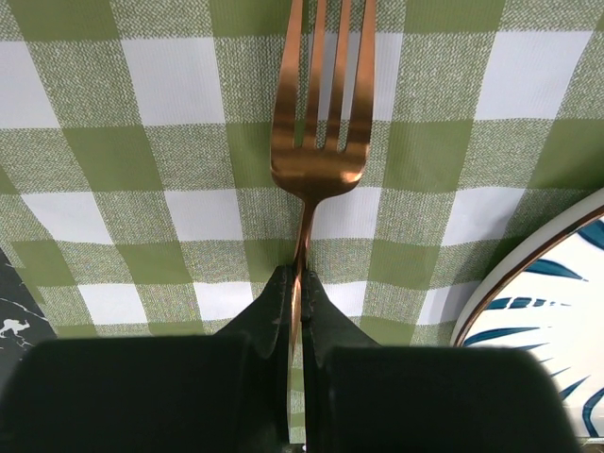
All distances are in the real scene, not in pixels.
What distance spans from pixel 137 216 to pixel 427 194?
10.4 centimetres

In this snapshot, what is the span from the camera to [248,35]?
97 millimetres

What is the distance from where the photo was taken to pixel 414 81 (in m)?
0.104

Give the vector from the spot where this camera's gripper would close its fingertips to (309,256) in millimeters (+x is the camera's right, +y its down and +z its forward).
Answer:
(4, -9, -3)

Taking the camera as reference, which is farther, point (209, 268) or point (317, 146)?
point (209, 268)

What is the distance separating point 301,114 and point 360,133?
0.062 ft

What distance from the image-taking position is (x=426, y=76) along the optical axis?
0.103 metres

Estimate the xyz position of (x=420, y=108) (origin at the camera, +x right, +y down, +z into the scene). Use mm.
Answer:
(35, -36, 109)

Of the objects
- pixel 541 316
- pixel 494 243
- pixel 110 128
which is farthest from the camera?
pixel 541 316

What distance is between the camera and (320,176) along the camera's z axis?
0.115 metres

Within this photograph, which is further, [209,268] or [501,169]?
[209,268]

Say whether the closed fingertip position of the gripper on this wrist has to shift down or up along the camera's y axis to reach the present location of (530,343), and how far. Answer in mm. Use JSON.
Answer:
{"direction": "down", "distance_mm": 35}

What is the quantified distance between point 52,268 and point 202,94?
4.12 inches

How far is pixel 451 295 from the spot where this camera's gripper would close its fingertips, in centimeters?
6.7

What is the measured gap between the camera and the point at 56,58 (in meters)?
0.100

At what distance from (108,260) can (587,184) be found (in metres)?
0.180

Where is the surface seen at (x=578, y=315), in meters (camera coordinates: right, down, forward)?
(0.122, 0.038, 0.161)

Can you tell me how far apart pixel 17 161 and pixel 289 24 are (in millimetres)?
99

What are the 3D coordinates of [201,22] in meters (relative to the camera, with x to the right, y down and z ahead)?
(-0.026, -0.054, 0.095)

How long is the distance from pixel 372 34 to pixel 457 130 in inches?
1.57

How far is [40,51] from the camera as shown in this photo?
0.324 ft

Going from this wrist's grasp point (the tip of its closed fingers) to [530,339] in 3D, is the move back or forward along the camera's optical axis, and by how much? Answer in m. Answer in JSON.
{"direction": "forward", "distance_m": 0.024}

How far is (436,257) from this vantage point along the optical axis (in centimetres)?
14.4

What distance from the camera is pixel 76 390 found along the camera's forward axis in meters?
0.031

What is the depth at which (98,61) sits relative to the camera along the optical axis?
0.100m

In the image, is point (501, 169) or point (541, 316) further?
point (541, 316)

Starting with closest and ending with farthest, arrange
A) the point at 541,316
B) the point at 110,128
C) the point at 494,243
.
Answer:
the point at 110,128 → the point at 494,243 → the point at 541,316
